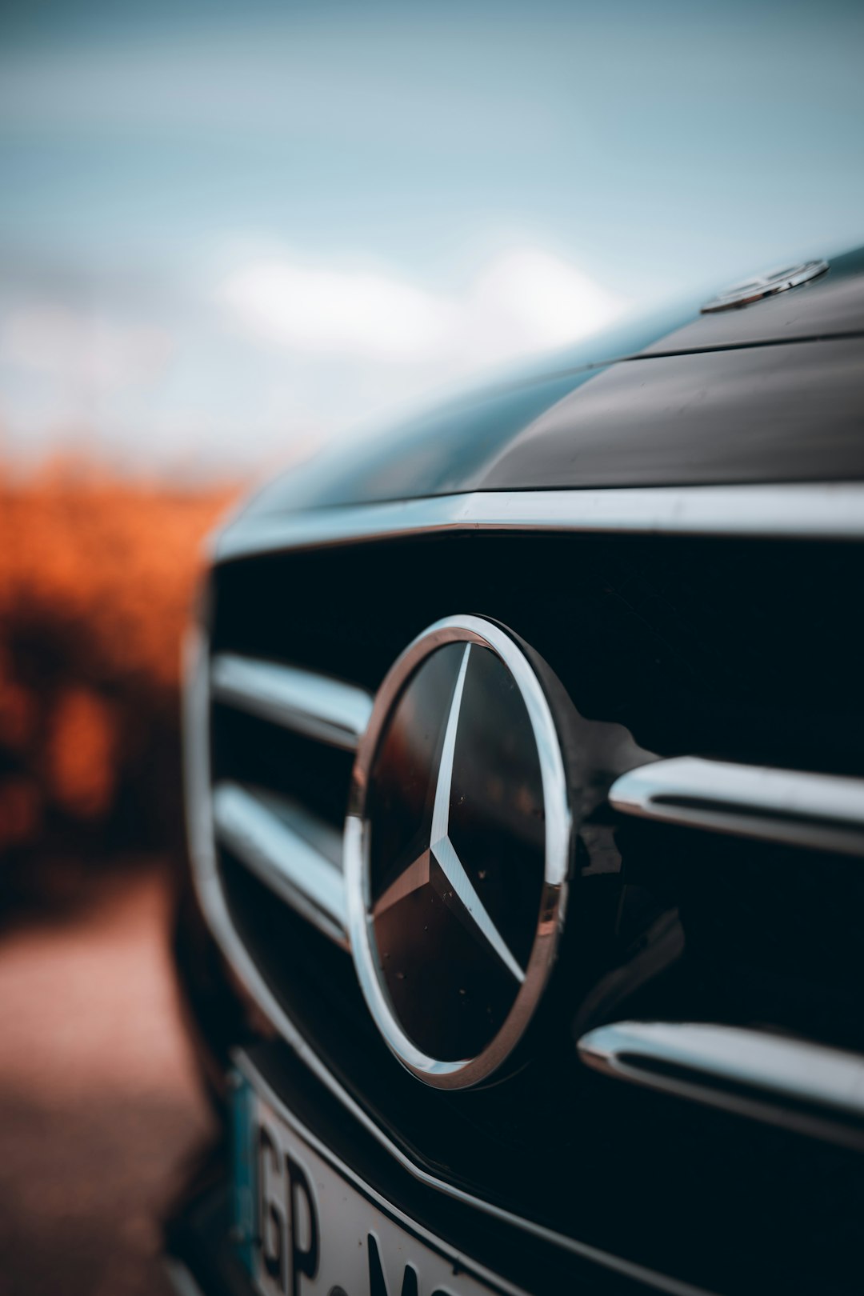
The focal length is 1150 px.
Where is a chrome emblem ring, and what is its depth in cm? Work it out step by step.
Position in the image: (458, 853)
Endpoints: (446, 1086), (466, 616)
Size in the image = sqrt((466 - 446)**2 + (1086 - 616)**2) = 470 px
True size ~ 17.4 cm
Depth = focal length * true size / size in the image = 1150 * 17.4 / 470 = 42.6 cm
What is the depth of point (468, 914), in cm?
41.8
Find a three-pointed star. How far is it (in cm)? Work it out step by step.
Position in the image: (449, 852)
Endpoints: (466, 644), (516, 978)
Size in the image = sqrt((516 - 466)**2 + (978 - 644)**2) = 338 px
True size ~ 12.6 cm
Depth = focal length * true size / size in the image = 1150 * 12.6 / 338 = 42.9 cm
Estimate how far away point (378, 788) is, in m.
0.49
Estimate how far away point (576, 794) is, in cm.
38.8
